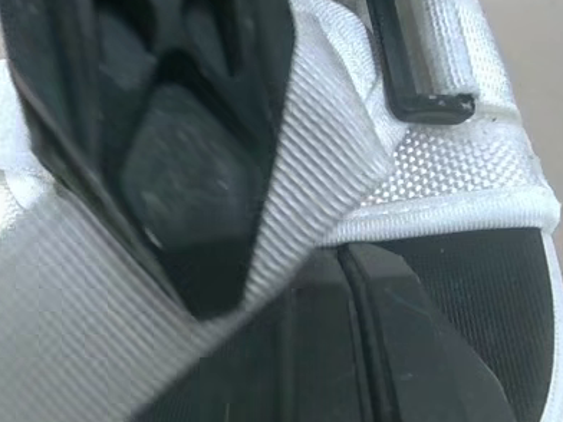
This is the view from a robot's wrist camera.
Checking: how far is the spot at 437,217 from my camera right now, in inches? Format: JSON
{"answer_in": 3.7}
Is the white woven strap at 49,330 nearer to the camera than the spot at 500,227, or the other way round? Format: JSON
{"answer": "white woven strap at 49,330"}
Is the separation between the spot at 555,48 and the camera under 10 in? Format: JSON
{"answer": true}
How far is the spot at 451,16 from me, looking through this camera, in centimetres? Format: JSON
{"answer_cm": 10.1}
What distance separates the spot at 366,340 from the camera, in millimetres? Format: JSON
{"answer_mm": 63}
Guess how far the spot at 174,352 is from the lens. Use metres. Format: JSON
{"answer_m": 0.061}
